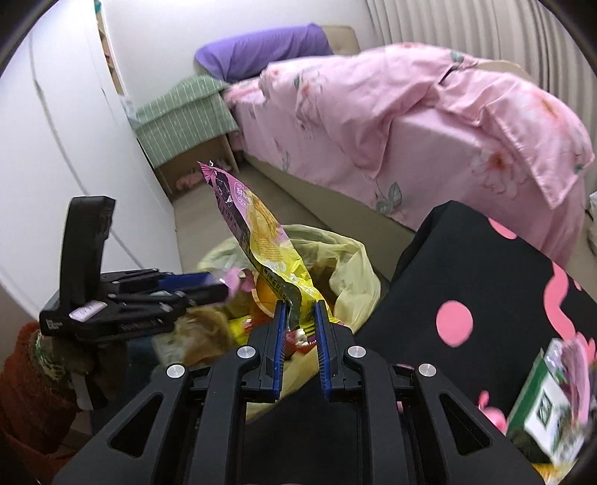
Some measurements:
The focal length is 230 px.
What's the depth of the point at (312, 75) in this frame?
412 millimetres.
Which one is more in the foreground, the point at (425, 212) or the point at (235, 137)?
The point at (425, 212).
how much further is the point at (162, 103) than the point at (465, 384) from the cam
914 millimetres.
How far is the point at (425, 212) located from the point at (312, 75)?
399 millimetres.
